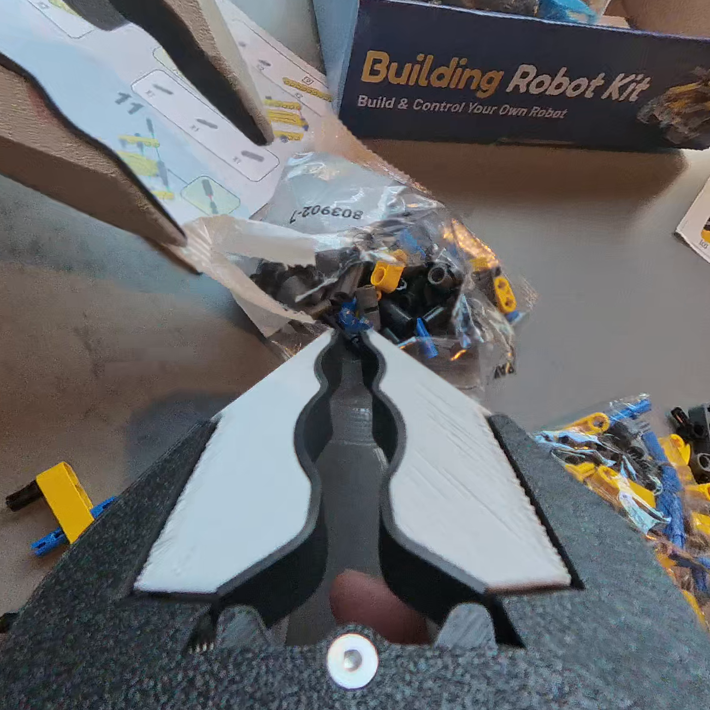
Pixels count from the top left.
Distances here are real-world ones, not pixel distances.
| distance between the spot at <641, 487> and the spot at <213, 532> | 15 centimeters |
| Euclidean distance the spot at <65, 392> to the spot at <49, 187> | 7 centimeters |
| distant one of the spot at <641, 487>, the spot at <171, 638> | The spot at <641, 487> |
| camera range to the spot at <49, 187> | 10 centimeters |
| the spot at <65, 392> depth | 15 centimeters |
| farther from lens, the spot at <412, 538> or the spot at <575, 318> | The spot at <575, 318> |
